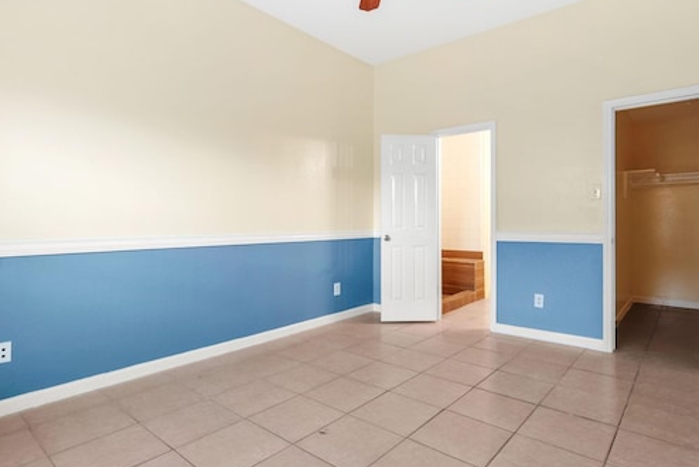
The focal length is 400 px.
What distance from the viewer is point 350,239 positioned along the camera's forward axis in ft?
14.4

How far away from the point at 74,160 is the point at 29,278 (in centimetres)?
74

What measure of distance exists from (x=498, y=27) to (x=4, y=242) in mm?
4146

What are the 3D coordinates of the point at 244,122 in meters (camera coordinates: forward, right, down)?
(3.36, -0.89, -0.95)

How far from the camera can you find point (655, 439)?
6.36 feet

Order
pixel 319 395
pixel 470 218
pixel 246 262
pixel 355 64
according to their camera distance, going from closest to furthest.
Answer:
pixel 319 395, pixel 246 262, pixel 355 64, pixel 470 218

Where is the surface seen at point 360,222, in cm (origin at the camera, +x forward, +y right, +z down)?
(451, 13, -13)

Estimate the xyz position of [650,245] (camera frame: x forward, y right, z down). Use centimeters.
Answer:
(507, 393, 15)

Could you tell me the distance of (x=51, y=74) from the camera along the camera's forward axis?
2395 millimetres

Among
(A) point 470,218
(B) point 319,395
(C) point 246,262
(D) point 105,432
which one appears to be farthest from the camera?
(A) point 470,218

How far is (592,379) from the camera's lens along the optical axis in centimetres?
267

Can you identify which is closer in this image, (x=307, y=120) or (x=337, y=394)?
(x=337, y=394)

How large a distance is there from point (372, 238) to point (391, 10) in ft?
7.80

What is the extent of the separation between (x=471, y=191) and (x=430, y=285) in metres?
2.12

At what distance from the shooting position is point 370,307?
4.67 metres

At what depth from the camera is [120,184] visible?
2698mm

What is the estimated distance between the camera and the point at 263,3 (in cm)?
336

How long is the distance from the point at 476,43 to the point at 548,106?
1.00 m

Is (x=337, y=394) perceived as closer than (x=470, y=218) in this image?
Yes

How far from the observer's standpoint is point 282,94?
3652 mm

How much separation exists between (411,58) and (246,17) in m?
1.85

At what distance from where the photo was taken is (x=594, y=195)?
3.23 m

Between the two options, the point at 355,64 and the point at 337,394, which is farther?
the point at 355,64
